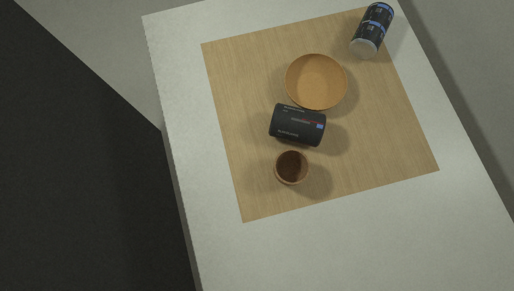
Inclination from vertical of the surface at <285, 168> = 90°
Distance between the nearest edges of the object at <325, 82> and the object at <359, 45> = 58mm
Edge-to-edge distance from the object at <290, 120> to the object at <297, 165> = 24mm
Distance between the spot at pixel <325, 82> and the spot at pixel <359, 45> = 112mm
